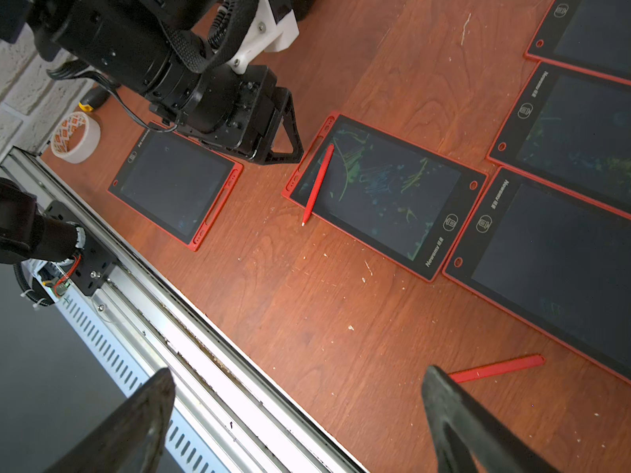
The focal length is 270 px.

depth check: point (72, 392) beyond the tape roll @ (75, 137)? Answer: no
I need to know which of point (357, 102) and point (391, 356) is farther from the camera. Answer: point (357, 102)
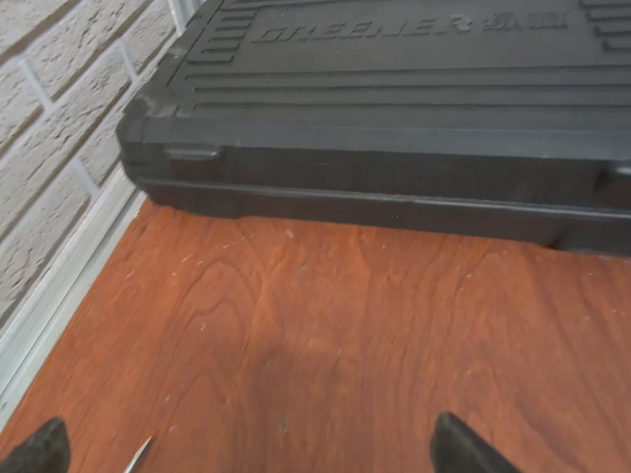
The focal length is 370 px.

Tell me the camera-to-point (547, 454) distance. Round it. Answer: 19 cm
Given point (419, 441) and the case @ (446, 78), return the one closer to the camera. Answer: point (419, 441)
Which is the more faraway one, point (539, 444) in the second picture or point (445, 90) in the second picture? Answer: point (445, 90) in the second picture
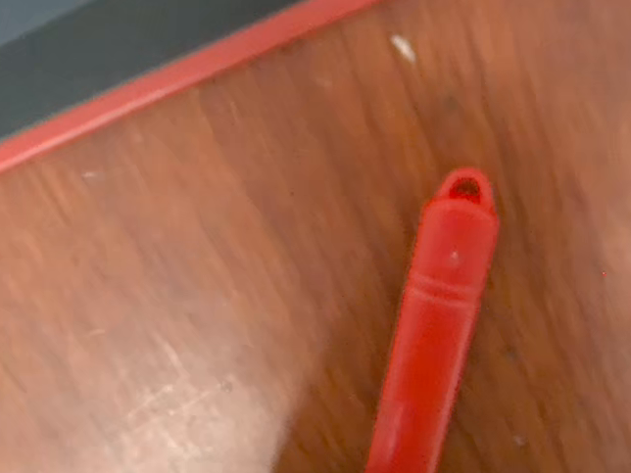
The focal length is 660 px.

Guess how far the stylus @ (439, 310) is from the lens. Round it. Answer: 8 cm
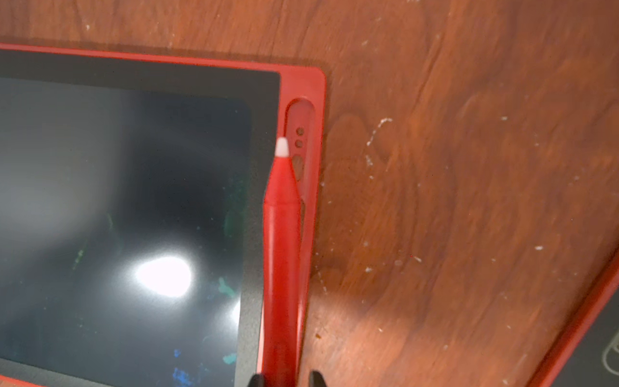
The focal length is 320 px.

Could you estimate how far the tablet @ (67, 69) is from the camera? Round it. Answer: 12 cm
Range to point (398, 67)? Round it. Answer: 10 cm
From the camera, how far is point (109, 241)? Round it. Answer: 12 cm
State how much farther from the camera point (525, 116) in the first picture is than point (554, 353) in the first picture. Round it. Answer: 6 cm
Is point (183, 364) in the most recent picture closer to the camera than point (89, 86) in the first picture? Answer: yes
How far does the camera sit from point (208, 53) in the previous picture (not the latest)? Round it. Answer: 7 cm
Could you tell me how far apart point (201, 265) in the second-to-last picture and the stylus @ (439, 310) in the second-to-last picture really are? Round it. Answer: 3 cm
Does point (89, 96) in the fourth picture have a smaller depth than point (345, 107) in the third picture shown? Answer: no
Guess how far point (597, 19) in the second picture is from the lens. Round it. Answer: 25 cm
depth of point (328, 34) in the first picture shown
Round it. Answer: 42 cm
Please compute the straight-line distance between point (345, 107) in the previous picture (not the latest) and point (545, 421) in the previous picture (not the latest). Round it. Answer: 5 cm
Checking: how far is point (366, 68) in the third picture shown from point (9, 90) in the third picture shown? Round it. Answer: 4 cm
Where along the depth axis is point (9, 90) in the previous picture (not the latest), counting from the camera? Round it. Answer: 8 cm
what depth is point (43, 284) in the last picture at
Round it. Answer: 13 cm
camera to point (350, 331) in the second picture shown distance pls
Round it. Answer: 22 cm
